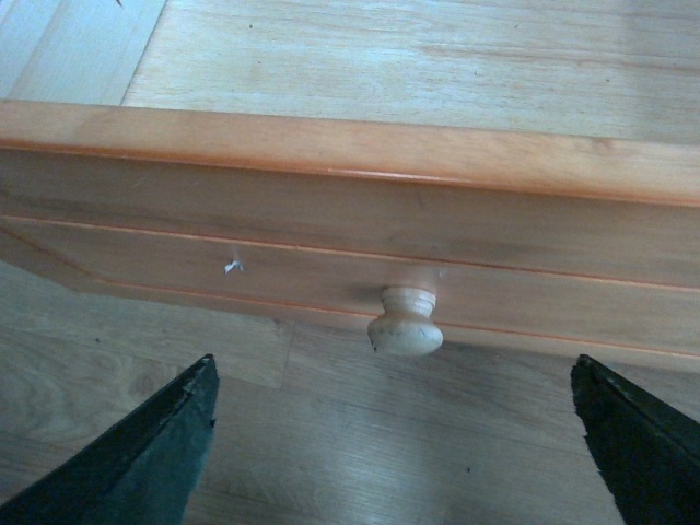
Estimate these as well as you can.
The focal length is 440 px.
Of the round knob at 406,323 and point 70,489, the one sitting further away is the round knob at 406,323.
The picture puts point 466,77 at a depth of 8.8 in.
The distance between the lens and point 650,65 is 8.5 in.
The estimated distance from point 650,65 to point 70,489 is 10.9 in.
